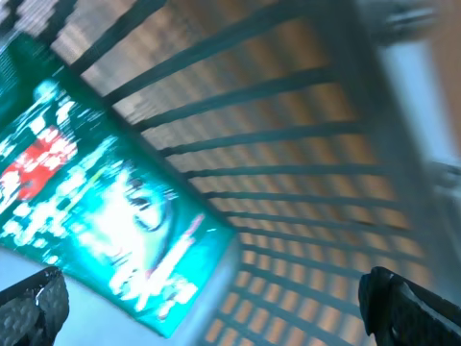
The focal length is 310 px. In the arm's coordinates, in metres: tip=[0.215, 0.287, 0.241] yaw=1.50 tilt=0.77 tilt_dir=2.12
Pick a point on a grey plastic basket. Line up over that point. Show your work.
Grey plastic basket: at (250, 86)
Spot straight below the gripper: (59, 203)
Error right in the picture ≈ 0.072 m
Error up in the picture ≈ 0.081 m
Picture right, in the arm's axes = (cos(yaw), sin(yaw)) = (cos(1.50), sin(1.50)) = (0.071, 0.997)
Picture up, in the arm's axes = (-sin(yaw), cos(yaw)) = (-0.997, 0.071)
Move = error right · picture right + error up · picture up = 0.072 · (0.071, 0.997) + 0.081 · (-0.997, 0.071) = (-0.076, 0.078) m
Target = tip + move = (0.215, 0.287) + (-0.076, 0.078) = (0.139, 0.365) m
Distance to move = √((-0.076)² + 0.078²) = 0.109 m
Lined up to begin with (within 0.02 m)? 0.109 ≥ 0.02, so no
